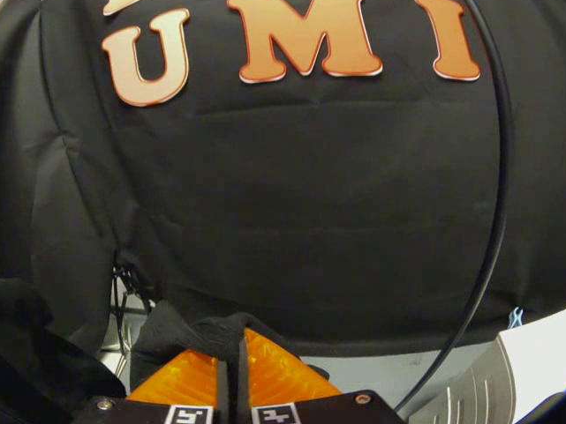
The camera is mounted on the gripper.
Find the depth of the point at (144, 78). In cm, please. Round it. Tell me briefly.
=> The point at (144, 78) lies at roughly 71 centimeters from the camera.
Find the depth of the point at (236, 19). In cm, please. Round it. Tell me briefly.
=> The point at (236, 19) lies at roughly 59 centimeters from the camera.
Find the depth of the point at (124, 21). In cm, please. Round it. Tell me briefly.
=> The point at (124, 21) lies at roughly 61 centimeters from the camera.
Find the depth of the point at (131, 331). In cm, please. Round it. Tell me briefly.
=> The point at (131, 331) lies at roughly 116 centimeters from the camera.
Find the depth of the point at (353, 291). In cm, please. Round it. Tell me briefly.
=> The point at (353, 291) lies at roughly 95 centimeters from the camera.
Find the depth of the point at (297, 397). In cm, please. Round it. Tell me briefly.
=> The point at (297, 397) lies at roughly 8 centimeters from the camera.
